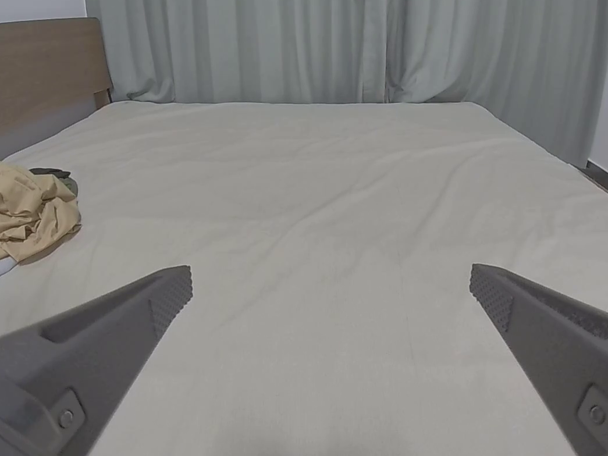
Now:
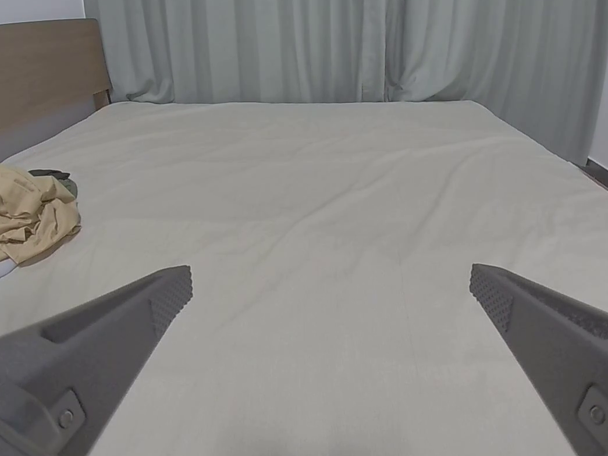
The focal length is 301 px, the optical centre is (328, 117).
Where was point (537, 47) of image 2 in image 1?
[538, 49]
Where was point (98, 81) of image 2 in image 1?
[99, 80]
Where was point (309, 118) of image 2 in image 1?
[310, 118]
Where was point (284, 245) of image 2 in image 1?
[284, 245]
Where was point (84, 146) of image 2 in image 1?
[84, 145]
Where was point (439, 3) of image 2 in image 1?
[440, 4]
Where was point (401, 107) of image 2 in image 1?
[401, 108]
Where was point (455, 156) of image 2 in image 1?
[456, 158]
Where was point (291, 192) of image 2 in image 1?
[291, 192]
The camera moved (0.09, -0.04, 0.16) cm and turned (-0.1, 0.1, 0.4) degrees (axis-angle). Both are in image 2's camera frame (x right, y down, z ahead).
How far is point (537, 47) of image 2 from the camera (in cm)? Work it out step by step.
Match in image 1: (538, 49)
Lens distortion: too large to triangulate
Depth by eye: about 134.1 cm
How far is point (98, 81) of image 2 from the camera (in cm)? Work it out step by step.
Match in image 1: (99, 80)
Lens distortion: too large to triangulate
Depth by eye: about 135.3 cm
